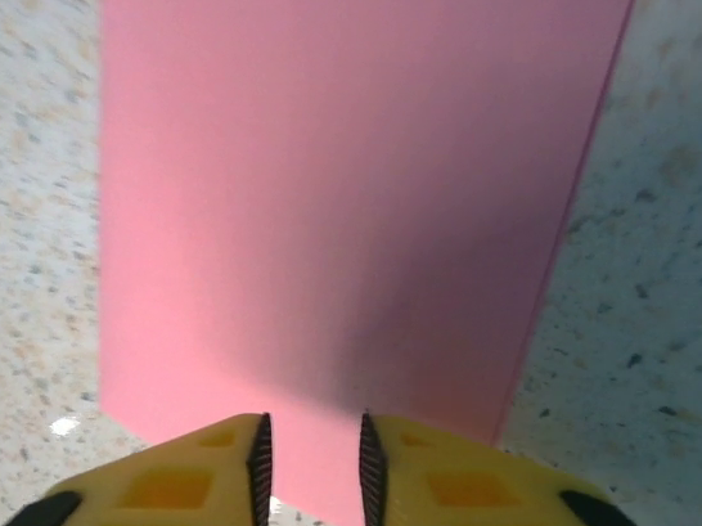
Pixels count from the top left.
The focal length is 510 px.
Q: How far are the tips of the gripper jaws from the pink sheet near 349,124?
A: ~0.058 m.
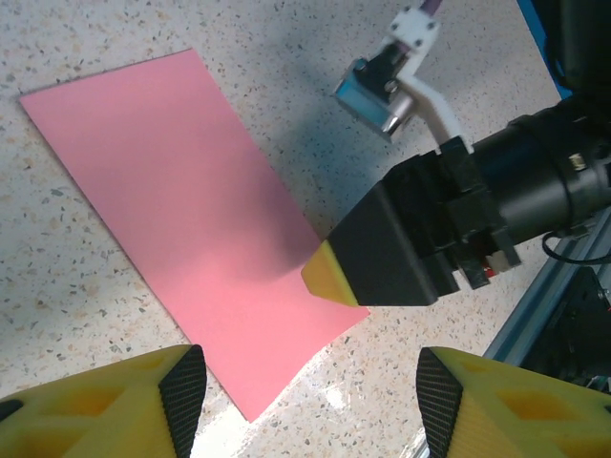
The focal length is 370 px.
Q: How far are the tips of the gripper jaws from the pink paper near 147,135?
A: ~0.164 m.
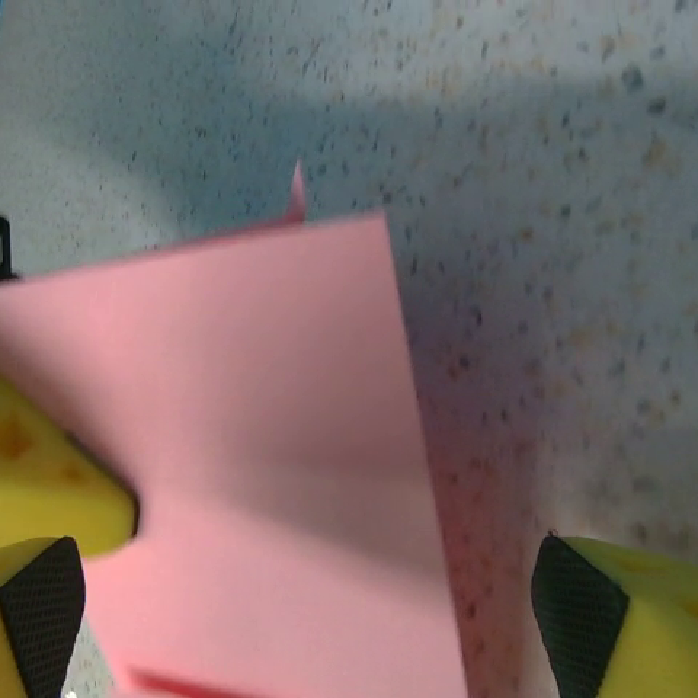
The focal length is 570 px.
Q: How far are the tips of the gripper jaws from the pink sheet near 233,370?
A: ~0.034 m.
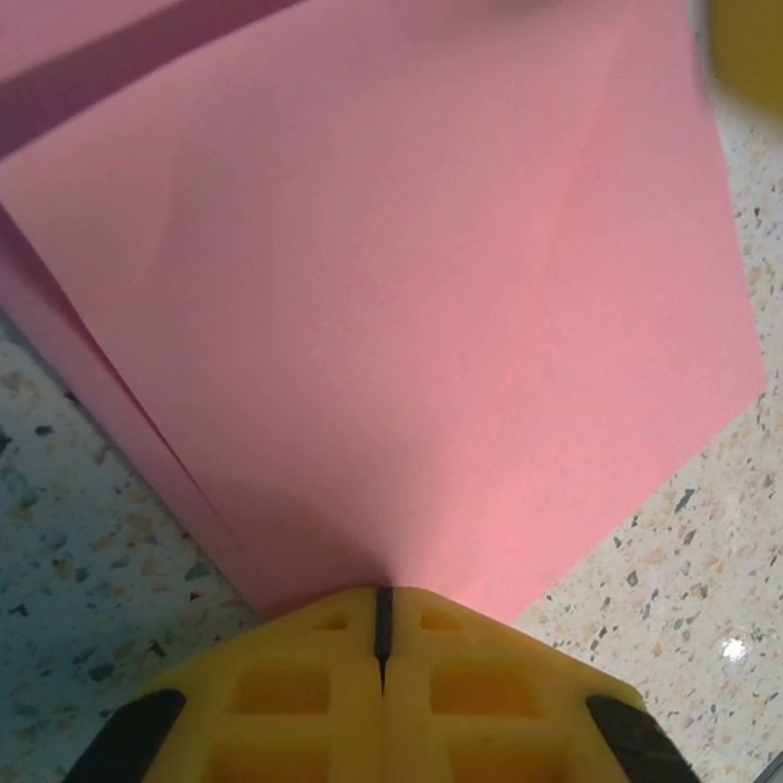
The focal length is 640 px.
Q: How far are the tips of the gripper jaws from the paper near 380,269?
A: ~0.051 m.
